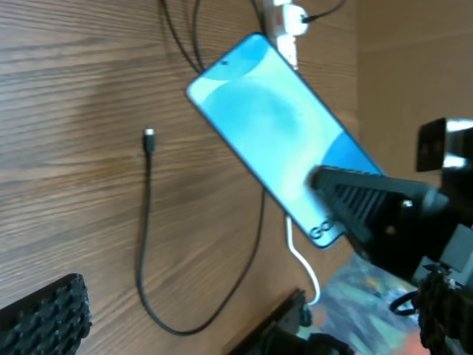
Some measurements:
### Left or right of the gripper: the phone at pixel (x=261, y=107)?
right

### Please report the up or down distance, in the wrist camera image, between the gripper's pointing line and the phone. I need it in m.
up: 0.013 m

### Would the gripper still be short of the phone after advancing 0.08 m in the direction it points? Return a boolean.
true

